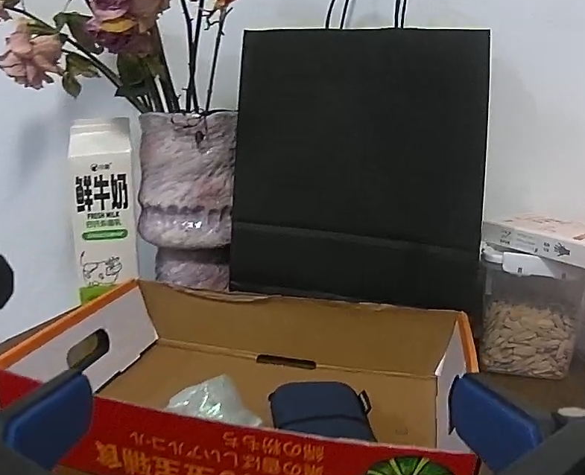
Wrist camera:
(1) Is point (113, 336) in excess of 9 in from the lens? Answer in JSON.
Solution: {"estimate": true}
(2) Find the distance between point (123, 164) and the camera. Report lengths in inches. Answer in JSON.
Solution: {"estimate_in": 22.8}
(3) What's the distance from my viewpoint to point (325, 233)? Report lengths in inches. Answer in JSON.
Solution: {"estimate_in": 21.3}
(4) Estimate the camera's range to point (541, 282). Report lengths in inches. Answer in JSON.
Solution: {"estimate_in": 19.0}
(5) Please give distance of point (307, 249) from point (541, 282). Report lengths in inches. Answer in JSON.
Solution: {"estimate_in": 9.1}
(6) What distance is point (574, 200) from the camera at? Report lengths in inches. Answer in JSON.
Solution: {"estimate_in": 21.6}
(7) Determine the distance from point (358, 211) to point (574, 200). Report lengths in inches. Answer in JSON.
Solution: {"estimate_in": 9.7}
